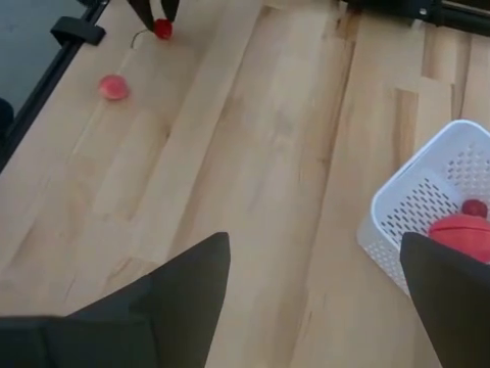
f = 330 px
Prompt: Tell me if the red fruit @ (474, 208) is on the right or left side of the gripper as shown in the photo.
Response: right

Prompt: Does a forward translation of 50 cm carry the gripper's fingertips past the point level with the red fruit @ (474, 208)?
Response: yes

